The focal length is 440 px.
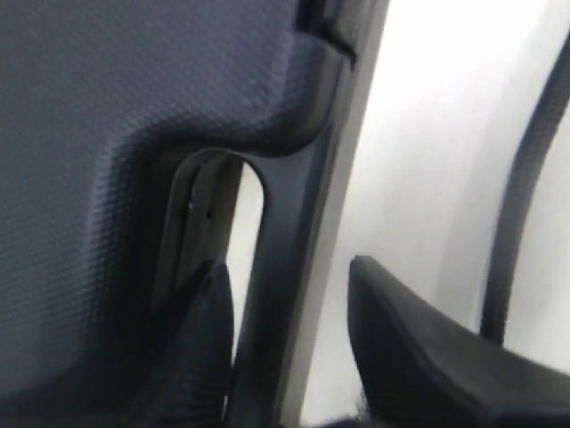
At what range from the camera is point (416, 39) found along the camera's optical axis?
128 mm

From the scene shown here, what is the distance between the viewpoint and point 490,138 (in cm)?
12.4

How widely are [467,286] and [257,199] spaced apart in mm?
71

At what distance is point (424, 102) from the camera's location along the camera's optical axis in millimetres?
129

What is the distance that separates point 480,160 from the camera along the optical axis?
0.126 meters

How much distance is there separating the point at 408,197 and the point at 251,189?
52mm

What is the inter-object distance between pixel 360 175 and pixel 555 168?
0.172 feet

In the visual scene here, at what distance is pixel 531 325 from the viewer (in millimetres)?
127

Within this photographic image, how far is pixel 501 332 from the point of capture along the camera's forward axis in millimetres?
130

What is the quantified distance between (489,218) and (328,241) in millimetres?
48

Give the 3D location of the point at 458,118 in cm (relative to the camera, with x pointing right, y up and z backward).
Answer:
(5.0, 2.2, -12.6)

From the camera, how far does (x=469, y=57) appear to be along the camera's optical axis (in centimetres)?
12.5

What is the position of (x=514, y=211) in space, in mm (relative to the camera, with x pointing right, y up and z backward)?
(65, -5, -125)

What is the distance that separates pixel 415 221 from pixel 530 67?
0.052 m

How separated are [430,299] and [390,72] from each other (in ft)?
0.228

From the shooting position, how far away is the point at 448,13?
125mm

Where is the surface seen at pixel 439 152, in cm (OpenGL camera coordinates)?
(4.6, 1.2, -12.9)

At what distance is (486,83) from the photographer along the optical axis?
0.123 metres
